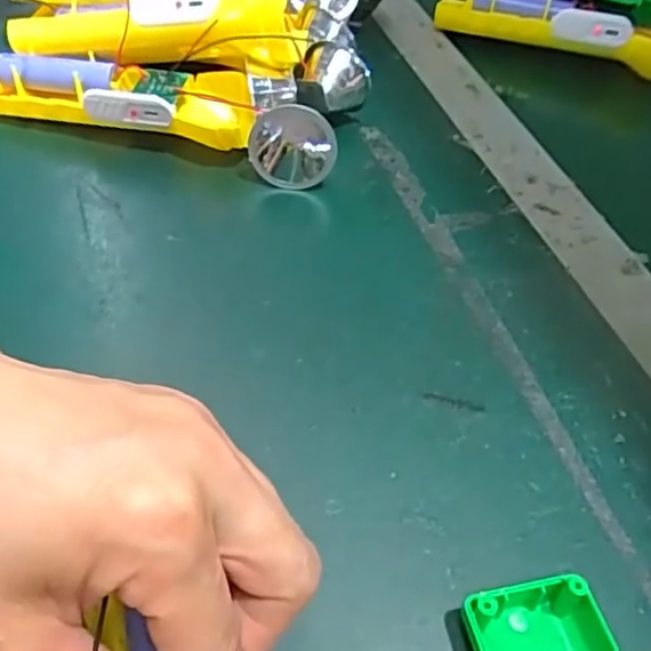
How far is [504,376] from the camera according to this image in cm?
30.3

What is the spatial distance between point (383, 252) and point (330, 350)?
7.0 centimetres

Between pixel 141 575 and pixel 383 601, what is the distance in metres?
0.117

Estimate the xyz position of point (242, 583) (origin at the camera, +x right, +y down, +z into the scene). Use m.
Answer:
(-0.021, 0.065, 0.175)

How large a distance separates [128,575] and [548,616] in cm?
15.5

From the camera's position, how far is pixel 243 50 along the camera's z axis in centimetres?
37.1

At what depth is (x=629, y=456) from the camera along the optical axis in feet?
0.930

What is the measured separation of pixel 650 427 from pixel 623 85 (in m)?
0.296

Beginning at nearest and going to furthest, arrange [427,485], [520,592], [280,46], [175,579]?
[175,579] → [520,592] → [427,485] → [280,46]

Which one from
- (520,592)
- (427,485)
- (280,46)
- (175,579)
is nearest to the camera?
(175,579)

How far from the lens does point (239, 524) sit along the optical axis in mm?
169

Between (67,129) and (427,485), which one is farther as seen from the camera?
(67,129)

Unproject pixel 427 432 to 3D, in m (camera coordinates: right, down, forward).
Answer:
(0.042, 0.044, 0.283)

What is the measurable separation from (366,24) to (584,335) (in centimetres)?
29.1

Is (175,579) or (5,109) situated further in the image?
(5,109)

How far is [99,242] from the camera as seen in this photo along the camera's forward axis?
0.338 meters

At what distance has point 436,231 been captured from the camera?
1.184 feet

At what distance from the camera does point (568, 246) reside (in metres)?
0.362

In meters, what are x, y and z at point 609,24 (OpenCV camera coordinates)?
(0.186, -0.197, 0.457)

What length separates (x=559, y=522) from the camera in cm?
26.2

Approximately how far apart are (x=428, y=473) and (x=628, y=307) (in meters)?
0.143

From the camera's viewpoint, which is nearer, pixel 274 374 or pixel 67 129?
pixel 274 374

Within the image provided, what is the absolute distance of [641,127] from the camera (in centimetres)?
49.2
